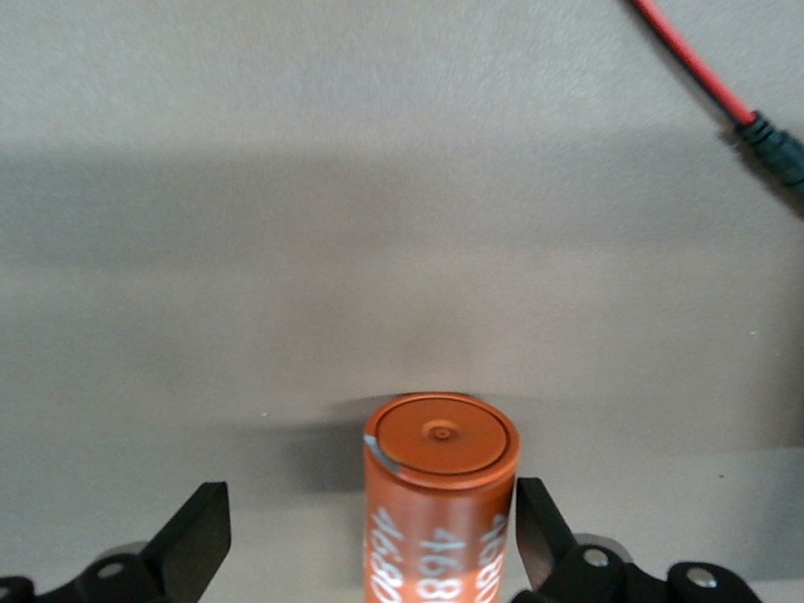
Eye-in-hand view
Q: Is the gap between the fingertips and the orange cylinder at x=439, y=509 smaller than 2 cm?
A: No.
